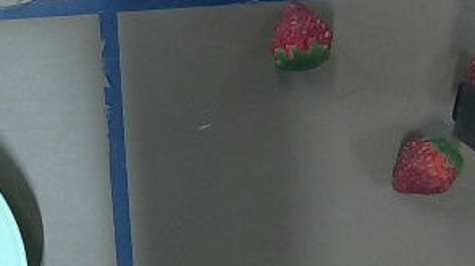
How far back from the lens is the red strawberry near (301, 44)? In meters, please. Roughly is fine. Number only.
0.39
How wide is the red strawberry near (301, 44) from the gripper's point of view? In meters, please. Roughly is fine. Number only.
0.03
